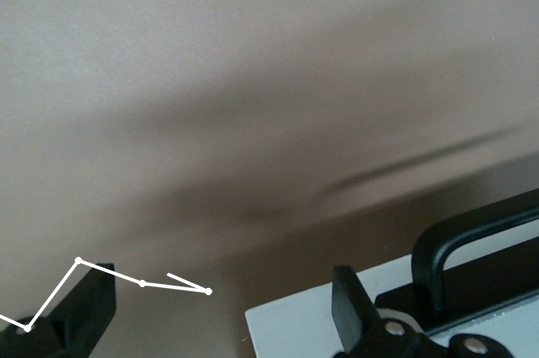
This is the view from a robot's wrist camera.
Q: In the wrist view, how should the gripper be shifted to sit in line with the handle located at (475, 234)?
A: 10.3 cm to the right and 2.2 cm up
